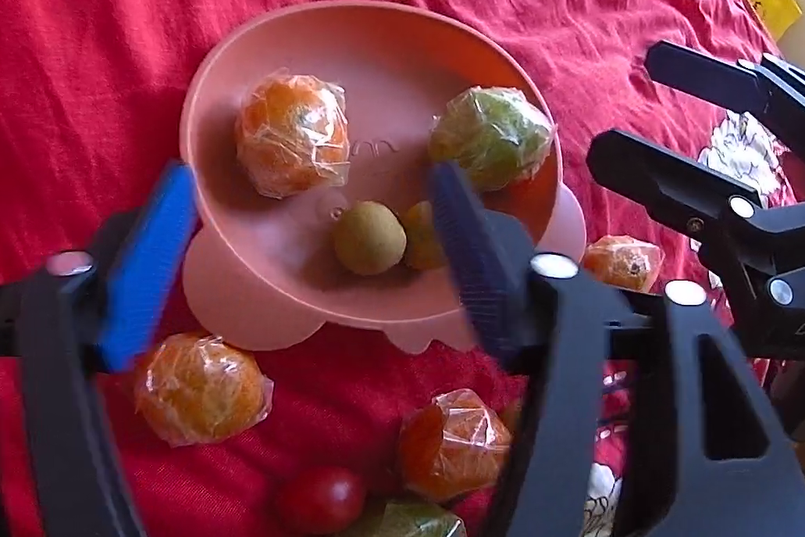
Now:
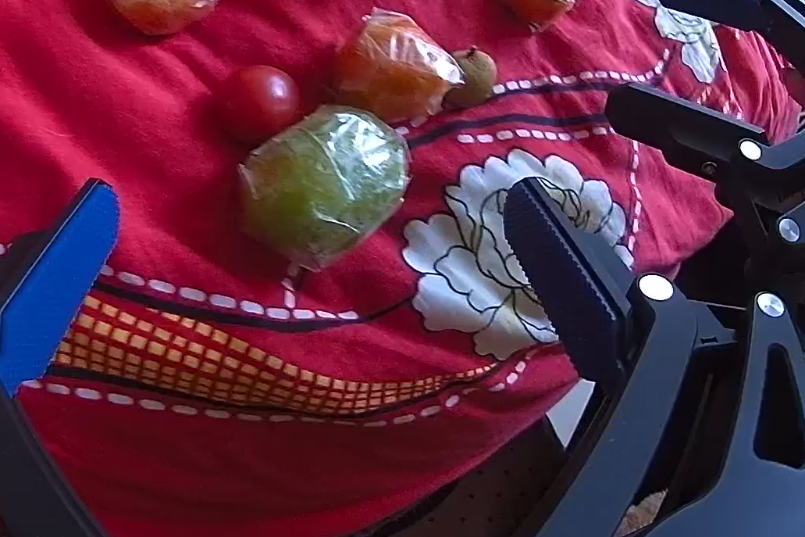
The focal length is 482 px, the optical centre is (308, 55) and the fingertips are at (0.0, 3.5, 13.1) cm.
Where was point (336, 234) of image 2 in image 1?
out of view
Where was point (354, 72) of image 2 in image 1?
[423, 480]
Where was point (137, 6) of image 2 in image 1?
[185, 447]
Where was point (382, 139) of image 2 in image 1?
out of view
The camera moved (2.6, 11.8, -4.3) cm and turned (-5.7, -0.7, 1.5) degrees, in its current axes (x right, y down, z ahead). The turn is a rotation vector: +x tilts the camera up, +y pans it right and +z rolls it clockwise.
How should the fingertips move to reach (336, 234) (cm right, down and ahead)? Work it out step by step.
Match in image 1: out of view, so can't triangulate
Depth by eye ≈ 12.9 cm
Right of the camera ≈ 0.8 cm
Down from the camera ≈ 5.0 cm
Offset = (right, down, depth) - fingertips = (0.8, 5.0, 12.9) - (0.0, 3.5, 13.1) = (0.8, 1.5, -0.2) cm
Would closing now pinch that exact spot? maybe
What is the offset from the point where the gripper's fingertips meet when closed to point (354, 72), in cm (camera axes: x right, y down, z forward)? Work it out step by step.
Match in image 1: (423, 480)
Lens distortion: too large to triangulate
Depth by eye ≈ 16.1 cm
Right of the camera = (x - centre x) · depth / focal length = (354 - 308) · 16.1 / 482 = 1.5 cm
Down from the camera = (y - centre y) · depth / focal length = (72 - 55) · 16.1 / 482 = 0.6 cm
Offset = (right, down, depth) - fingertips = (1.5, 0.6, 16.1) - (0.0, 3.5, 13.1) = (1.5, -2.9, 3.0) cm
Would closing now pinch that exact spot? no
